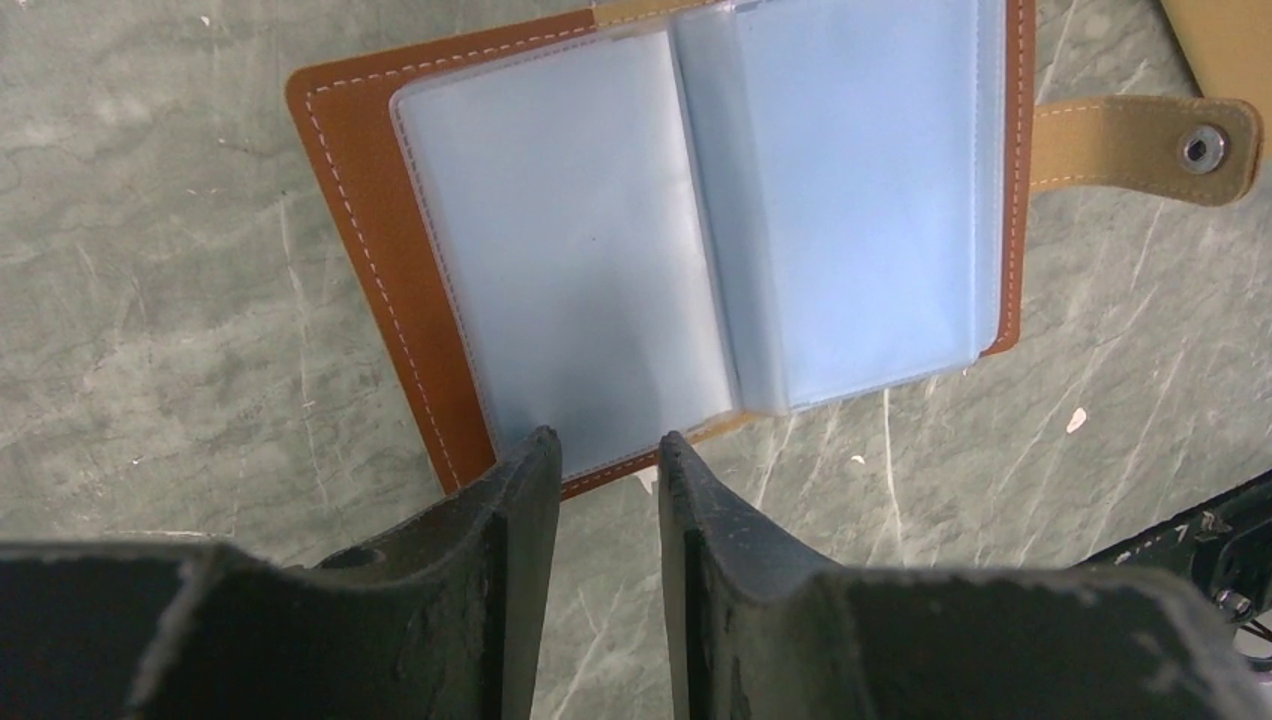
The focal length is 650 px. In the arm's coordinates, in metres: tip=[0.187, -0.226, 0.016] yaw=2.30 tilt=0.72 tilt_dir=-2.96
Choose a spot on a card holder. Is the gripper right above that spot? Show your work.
Card holder: at (590, 176)
Spot straight below the gripper: (600, 433)
Gap right in the picture: about -0.003 m
Gap up in the picture: about 0.058 m
Picture right, in the arm's axes = (cos(yaw), sin(yaw)) = (cos(2.30), sin(2.30)) = (-0.666, 0.746)
Picture up, in the arm's axes = (-sin(yaw), cos(yaw)) = (-0.746, -0.666)
Move = gap right * picture right + gap up * picture up = -0.003 * (-0.666, 0.746) + 0.058 * (-0.746, -0.666) = (-0.041, -0.041) m
Target = tip + move = (0.187, -0.226) + (-0.041, -0.041) = (0.146, -0.267) m
Distance to move = sqrt((-0.041)^2 + (-0.041)^2) = 0.058 m
Lined up (within 0.02 m)? 0.058 >= 0.02, so no
